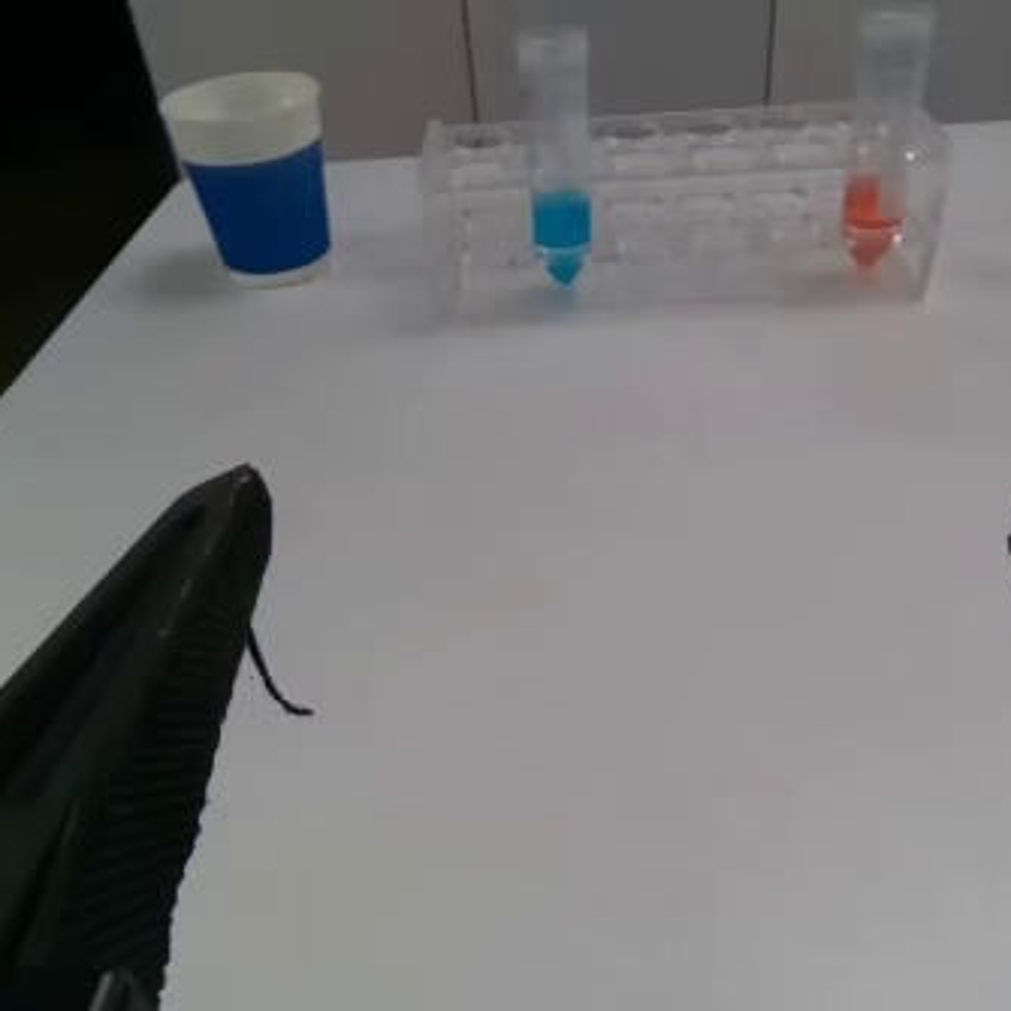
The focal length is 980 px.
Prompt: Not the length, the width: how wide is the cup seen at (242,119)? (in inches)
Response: For the cup seen at (242,119), the width is 2.4 in.

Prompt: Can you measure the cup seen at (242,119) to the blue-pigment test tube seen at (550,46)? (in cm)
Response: Straight-line distance, the cup seen at (242,119) to the blue-pigment test tube seen at (550,46): 15.0 cm.

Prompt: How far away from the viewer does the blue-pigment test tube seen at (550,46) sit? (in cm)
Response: The range from the camera to the blue-pigment test tube seen at (550,46) is 41.3 cm.

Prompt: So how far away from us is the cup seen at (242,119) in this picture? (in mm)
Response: Measured from the camera, the cup seen at (242,119) is 454 mm away.

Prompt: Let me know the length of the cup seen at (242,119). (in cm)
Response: Along its longest axis, the cup seen at (242,119) measures 10.5 cm.

